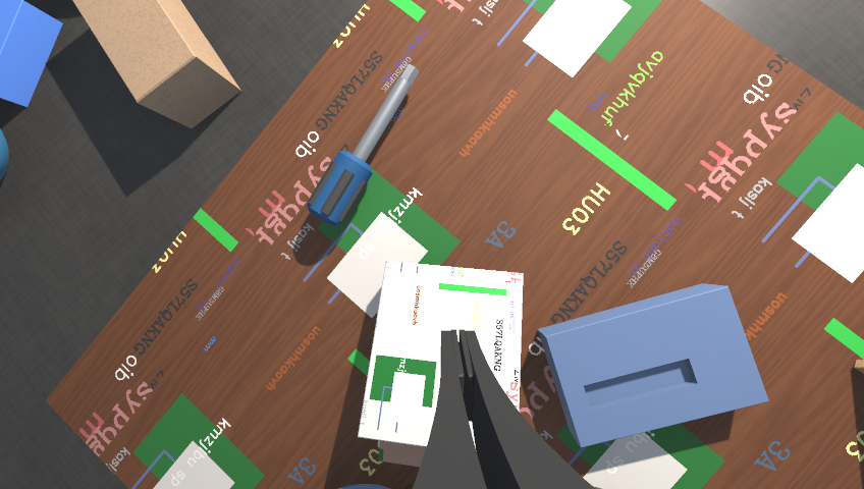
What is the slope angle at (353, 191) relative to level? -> 53 degrees
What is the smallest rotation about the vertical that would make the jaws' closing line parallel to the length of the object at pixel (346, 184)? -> 58 degrees
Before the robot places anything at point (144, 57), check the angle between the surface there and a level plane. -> 0 degrees
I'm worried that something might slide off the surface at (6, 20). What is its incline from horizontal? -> 1 degree
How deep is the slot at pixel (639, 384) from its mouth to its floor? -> 0.5 centimetres
